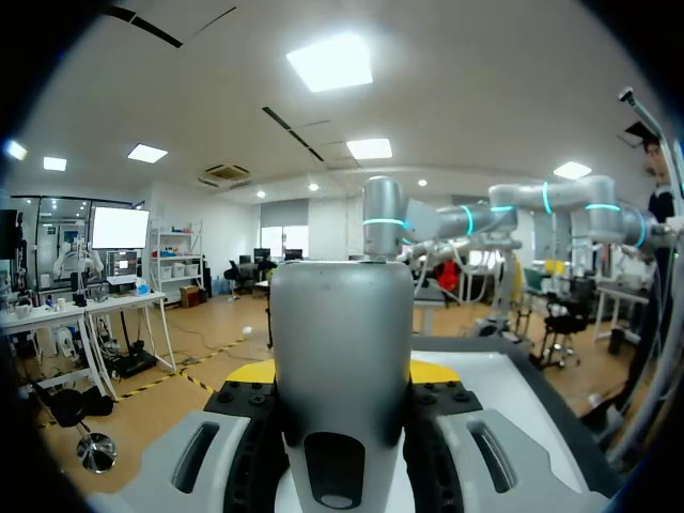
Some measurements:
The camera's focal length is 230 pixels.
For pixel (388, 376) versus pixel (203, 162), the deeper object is pixel (203, 162).
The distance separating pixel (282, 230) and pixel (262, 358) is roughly 13 feet.
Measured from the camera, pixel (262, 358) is 7 feet away.
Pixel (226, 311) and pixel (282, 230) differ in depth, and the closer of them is pixel (226, 311).
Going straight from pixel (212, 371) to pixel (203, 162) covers 11 feet.
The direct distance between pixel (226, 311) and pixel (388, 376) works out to 14 feet.
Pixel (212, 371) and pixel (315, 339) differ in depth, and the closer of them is pixel (315, 339).
